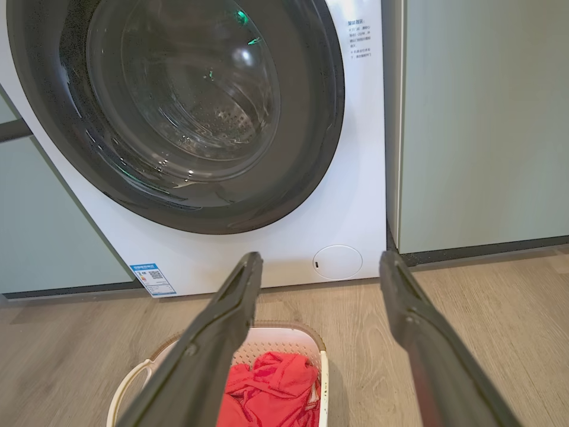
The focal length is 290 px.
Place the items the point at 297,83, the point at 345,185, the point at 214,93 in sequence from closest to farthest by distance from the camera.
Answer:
1. the point at 297,83
2. the point at 214,93
3. the point at 345,185

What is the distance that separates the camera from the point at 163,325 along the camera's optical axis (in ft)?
2.454

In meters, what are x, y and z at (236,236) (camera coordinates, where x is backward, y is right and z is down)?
(-0.631, -0.102, 0.048)

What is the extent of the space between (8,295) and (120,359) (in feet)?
1.750

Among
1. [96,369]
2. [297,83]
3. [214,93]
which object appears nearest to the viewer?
[297,83]

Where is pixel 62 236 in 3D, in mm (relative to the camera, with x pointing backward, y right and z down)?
(-702, -501, 53)

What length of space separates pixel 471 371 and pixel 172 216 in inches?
22.79

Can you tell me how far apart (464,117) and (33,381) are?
1067 millimetres

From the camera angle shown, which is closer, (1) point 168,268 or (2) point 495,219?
(2) point 495,219

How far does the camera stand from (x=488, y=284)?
0.616 metres

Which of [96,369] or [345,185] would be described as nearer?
[345,185]

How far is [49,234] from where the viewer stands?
27.62 inches

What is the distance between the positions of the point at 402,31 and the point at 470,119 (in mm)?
190

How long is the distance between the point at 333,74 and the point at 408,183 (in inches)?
10.22

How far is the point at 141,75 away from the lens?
481 millimetres

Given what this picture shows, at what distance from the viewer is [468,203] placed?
554mm

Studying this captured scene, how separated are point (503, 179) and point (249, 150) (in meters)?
0.488

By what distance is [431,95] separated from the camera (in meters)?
0.448

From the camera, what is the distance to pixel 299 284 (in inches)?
28.00

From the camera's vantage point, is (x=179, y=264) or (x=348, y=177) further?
(x=179, y=264)

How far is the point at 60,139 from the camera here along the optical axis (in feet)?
1.664

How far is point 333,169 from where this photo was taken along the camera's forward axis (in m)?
0.519

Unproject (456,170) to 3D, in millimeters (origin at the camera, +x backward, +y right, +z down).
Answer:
(-518, 322, -81)
